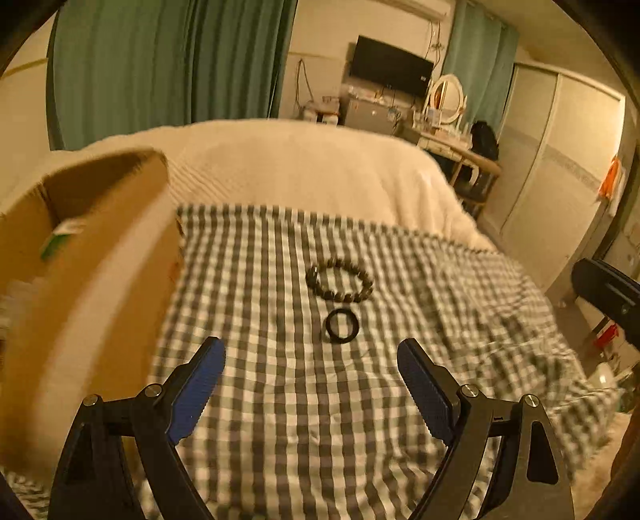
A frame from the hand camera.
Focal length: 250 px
The estimated distance from the checkered cloth @ [320, 400] to pixel [369, 255] is 20.3 centimeters.
The estimated distance from pixel [330, 116] to pixel [341, 297] is 164.2 centimeters.
The estimated distance from pixel [327, 115] to pixel [423, 107] is 94.3 centimeters.
The estimated distance from pixel [396, 335] to pixel [380, 175] is 33.7 centimeters.
Of the two, pixel [396, 335] and pixel [327, 115], the farther is pixel [327, 115].
The checkered cloth @ [320, 400] appears at a camera distance of 18.6 centimeters.
Between pixel [341, 297] and pixel [330, 116], the more distant from the lens is pixel [330, 116].
